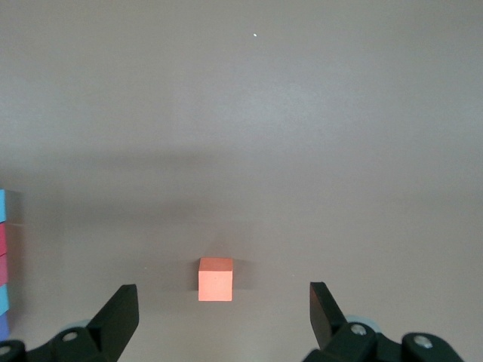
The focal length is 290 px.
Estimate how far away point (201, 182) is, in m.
0.558
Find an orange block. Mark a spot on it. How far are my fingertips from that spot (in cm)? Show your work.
Where the fingertips would meet: at (224, 288), depth ≈ 16.4 cm
Orange block: at (215, 273), depth ≈ 53.0 cm
Ahead = object depth − fingertip depth = 53.0 − 16.4 = 36.6 cm
Right of the fingertips ≈ -4.0 cm
Down from the fingertips ≈ 10.6 cm
Straight-line distance = √(ahead² + right² + down²) = √(36.6² + (-4.0)² + 10.6²) = 38.3 cm
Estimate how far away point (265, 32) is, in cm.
51.8
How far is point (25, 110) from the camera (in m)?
0.516
